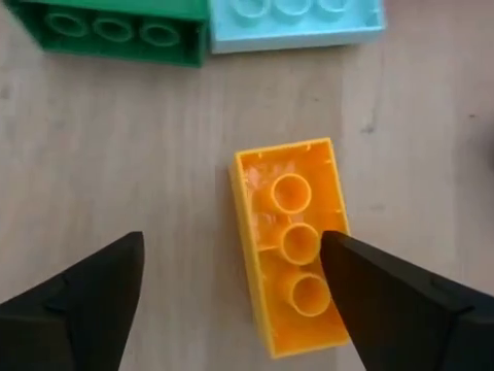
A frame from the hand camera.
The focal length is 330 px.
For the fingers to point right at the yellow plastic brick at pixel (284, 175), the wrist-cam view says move up.
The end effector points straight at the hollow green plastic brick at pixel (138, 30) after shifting 32 mm to the left and 66 mm up.
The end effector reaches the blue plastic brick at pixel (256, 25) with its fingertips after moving 10 mm to the right, 69 mm up and 39 mm forward.
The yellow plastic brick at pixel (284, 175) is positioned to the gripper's right.
